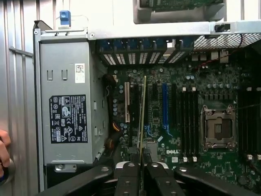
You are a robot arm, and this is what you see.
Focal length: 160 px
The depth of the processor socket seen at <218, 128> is 0.349 meters.
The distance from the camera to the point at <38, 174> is 0.215 meters.
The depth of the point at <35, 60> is 0.212 meters.
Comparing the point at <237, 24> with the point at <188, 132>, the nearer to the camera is the point at <237, 24>.
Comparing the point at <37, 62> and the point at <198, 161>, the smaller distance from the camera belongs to the point at <37, 62>.
